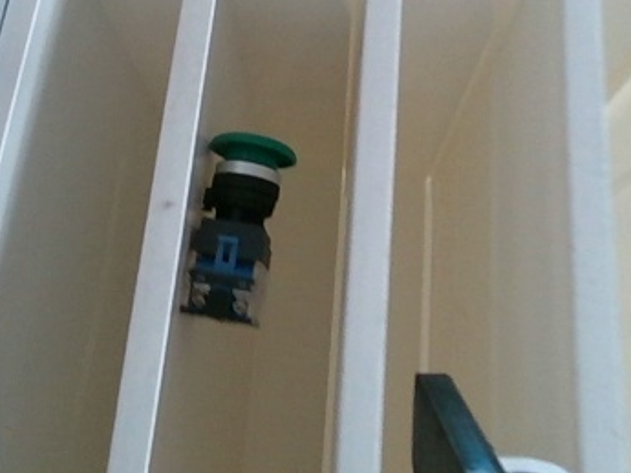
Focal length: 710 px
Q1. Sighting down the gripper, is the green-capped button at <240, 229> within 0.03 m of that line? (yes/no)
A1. yes

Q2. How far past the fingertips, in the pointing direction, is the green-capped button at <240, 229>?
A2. 5.1 in

